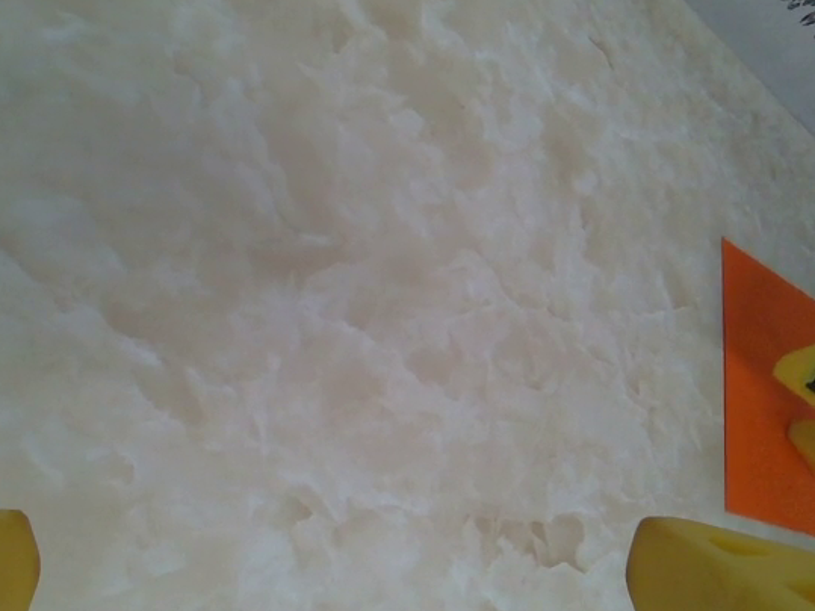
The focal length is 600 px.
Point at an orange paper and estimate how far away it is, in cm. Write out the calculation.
Pixel: (771, 321)
Opposite edges: (771, 272), (771, 522)
Span in the image = 522 − 272 = 250 px
Real span ≈ 19.1 cm
Depth = focal length × real span / span in the image = 600 × 19.1 / 250 = 45.8 cm
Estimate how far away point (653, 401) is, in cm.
35.4
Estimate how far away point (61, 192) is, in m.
0.199
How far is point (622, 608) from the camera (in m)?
0.310
